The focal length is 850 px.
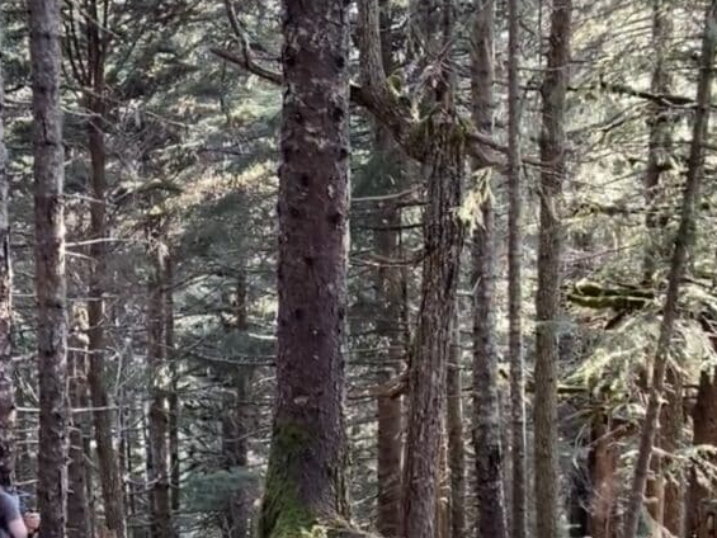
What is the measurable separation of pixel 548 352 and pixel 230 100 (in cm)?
792

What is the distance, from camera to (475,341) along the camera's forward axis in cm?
951

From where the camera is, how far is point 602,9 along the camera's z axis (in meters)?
13.2

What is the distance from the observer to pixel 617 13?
14.8m

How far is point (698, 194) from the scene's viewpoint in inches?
325

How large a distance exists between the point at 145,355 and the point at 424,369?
1032cm

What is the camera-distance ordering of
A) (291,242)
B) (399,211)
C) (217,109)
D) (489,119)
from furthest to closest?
(217,109), (399,211), (489,119), (291,242)

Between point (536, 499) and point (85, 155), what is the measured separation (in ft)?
33.8

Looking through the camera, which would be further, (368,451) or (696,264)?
(368,451)

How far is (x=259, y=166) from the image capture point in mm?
15207

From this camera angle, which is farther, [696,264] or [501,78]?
[501,78]

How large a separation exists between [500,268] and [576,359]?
4819 mm

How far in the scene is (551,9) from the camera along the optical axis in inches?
418

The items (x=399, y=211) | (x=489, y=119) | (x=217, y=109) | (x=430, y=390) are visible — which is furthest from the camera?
(x=217, y=109)

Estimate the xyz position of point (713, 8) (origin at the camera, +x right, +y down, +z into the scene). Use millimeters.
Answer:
(2865, -2117, 7560)

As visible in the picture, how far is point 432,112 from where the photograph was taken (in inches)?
271

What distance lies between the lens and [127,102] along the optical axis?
1365 cm

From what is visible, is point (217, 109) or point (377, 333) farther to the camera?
point (217, 109)

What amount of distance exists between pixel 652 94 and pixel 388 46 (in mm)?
3850

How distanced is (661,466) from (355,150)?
6712 millimetres

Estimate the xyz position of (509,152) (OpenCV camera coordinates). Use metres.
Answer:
(1.48, -1.15, 8.90)

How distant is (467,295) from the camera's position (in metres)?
12.2

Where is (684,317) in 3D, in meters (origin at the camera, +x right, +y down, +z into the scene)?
(3.45, 0.54, 9.67)
